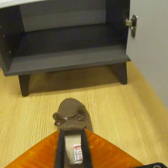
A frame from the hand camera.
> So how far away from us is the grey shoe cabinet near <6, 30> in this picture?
Roughly 381 millimeters
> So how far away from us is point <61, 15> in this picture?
Roughly 576 millimeters
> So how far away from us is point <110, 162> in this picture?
Roughly 98 millimeters
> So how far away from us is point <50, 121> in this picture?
Roughly 387 millimeters
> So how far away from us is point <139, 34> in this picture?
Roughly 314 millimeters
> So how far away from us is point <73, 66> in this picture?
Roughly 396 millimeters
